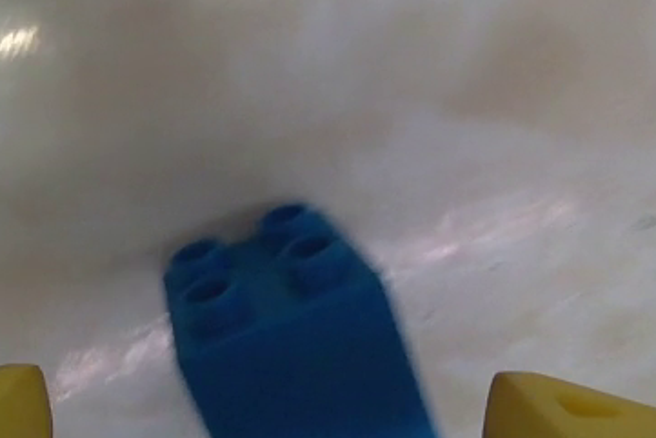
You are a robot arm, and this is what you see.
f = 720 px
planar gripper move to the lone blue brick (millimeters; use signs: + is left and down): (-5, -1)
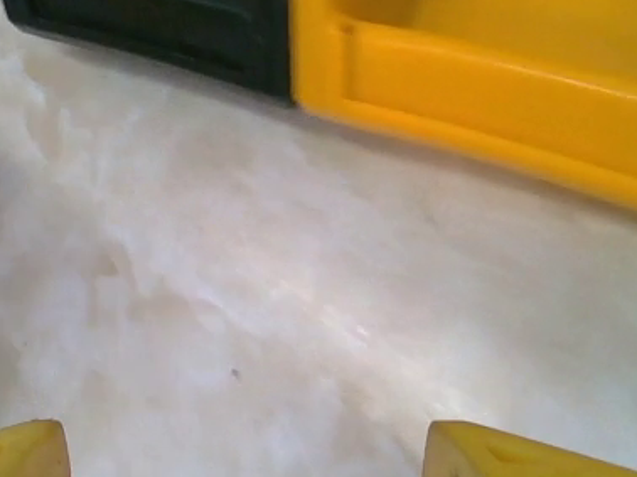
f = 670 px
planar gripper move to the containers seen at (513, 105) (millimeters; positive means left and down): (-61, -28)
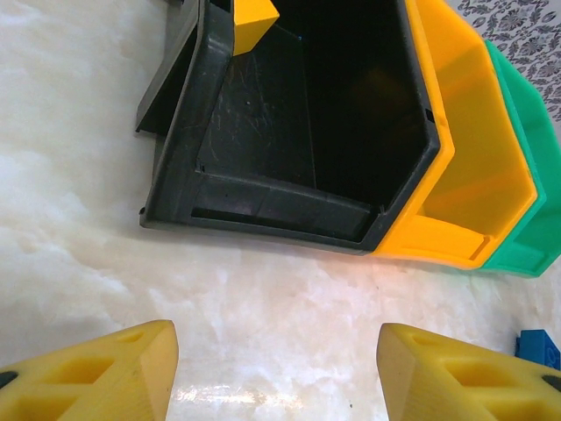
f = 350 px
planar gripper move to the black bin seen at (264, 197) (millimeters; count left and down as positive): (5, -17)
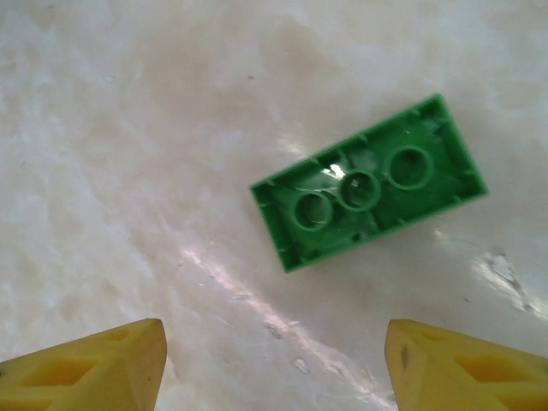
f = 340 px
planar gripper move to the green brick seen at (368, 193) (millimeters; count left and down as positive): (-30, -30)
